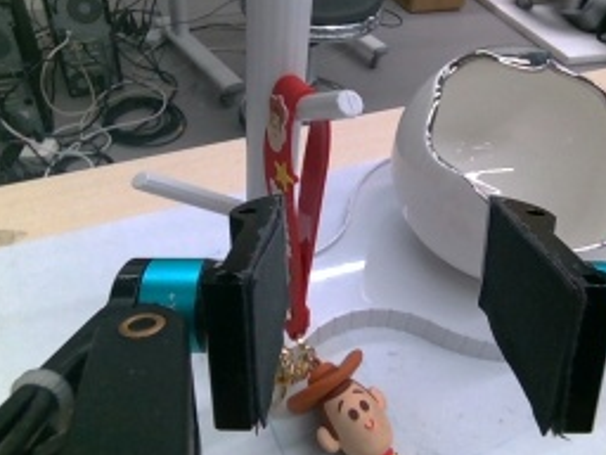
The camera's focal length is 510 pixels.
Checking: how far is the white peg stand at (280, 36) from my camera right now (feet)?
approximately 0.5 feet
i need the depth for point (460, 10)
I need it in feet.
approximately 7.7 feet
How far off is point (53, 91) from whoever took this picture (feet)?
approximately 4.8 feet
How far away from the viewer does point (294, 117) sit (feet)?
approximately 0.5 feet
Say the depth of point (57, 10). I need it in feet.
approximately 4.4 feet
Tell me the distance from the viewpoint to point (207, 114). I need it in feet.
approximately 5.1 feet
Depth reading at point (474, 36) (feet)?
approximately 7.0 feet
